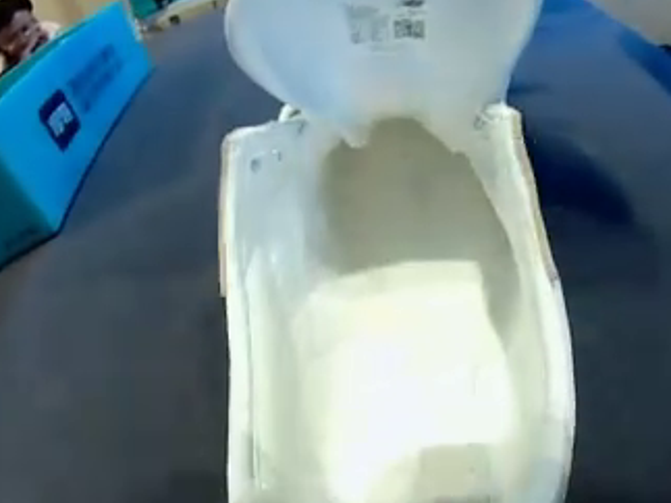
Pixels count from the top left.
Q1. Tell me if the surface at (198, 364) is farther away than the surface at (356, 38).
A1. Yes.

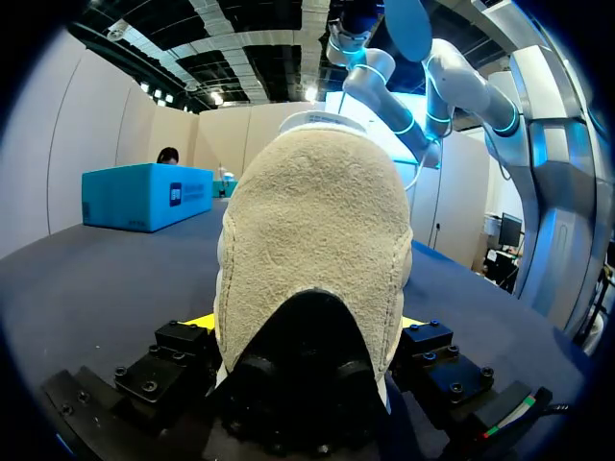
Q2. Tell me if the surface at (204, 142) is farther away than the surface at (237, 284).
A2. Yes.

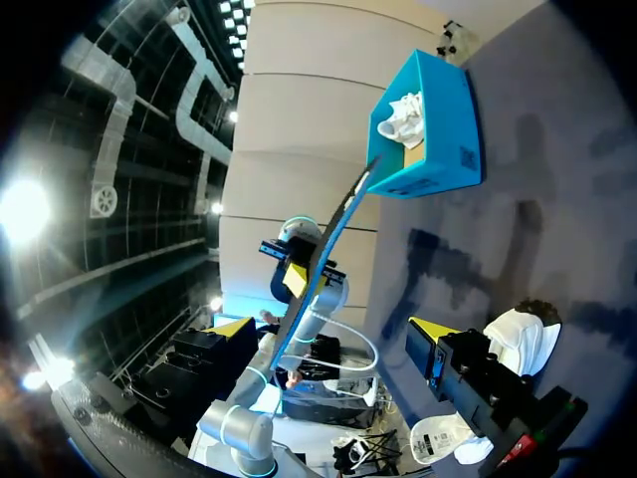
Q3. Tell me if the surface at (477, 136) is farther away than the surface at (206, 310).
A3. No.

